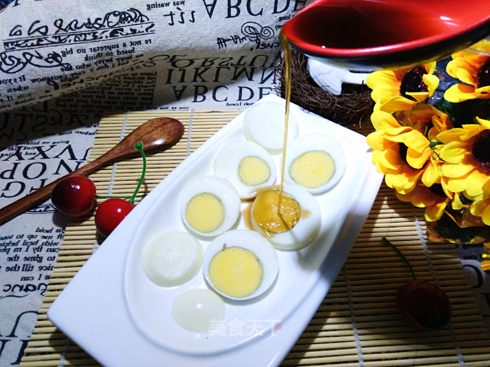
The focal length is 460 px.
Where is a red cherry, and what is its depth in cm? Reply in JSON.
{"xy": [424, 305], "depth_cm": 25.6}
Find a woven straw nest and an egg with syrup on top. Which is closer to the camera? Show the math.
Woven straw nest: at (322, 98), depth: about 31.8 cm
Egg with syrup on top: at (286, 217), depth: about 27.1 cm
Comparison: 27.1 < 31.8
Answer: egg with syrup on top
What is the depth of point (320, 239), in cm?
27.1
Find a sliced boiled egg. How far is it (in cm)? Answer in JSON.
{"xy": [240, 264], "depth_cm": 25.8}
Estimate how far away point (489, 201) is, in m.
0.205
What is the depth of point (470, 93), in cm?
20.7
